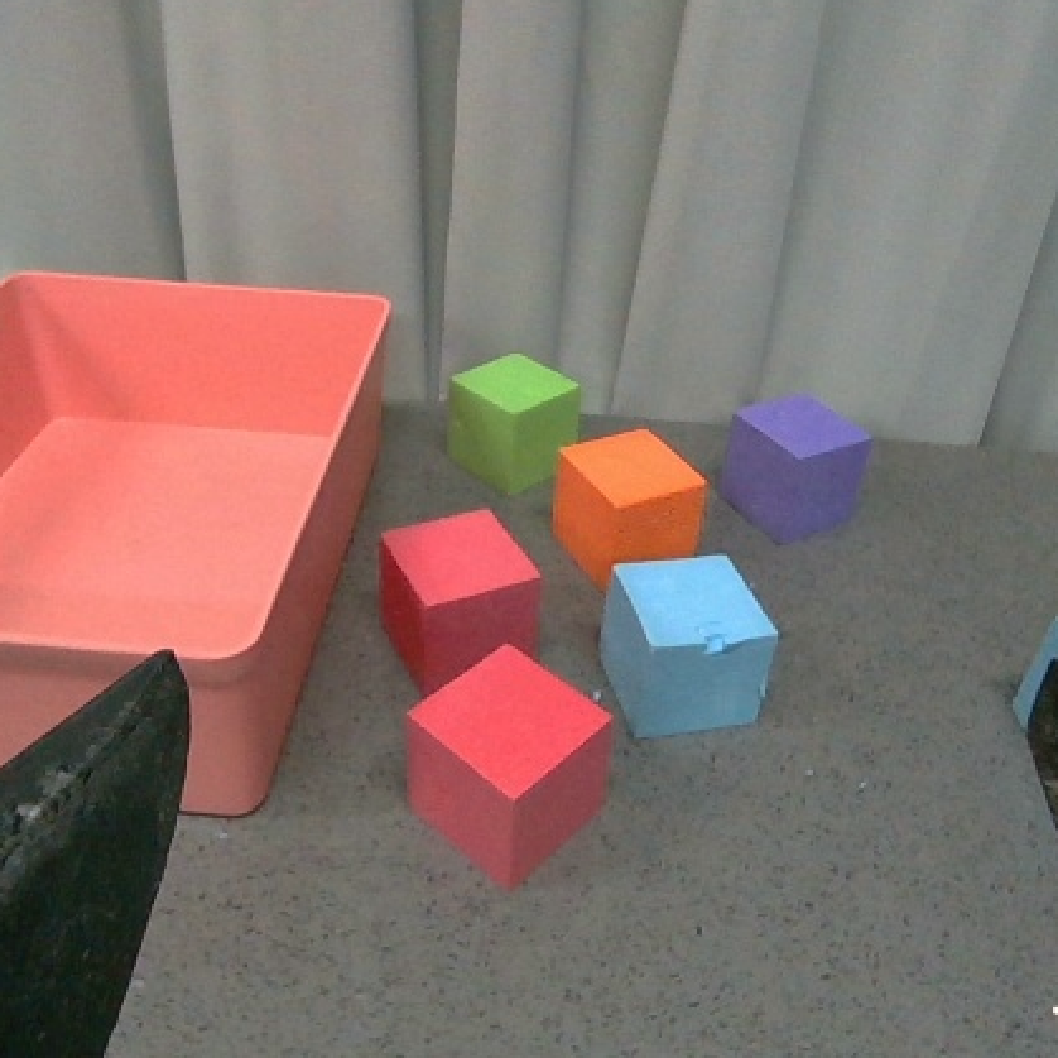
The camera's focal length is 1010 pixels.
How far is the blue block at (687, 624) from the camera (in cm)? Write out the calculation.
Actual size ~ 8.0 cm
Endpoints: (682, 558), (697, 729)
Apparent size = sqrt((697 - 682)**2 + (729 - 558)**2) = 172 px
Depth = focal length * actual size / apparent size = 1010 * 8.0 / 172 = 47.0 cm
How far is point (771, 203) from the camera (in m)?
0.63
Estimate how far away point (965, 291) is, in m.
0.65
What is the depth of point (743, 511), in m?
0.63
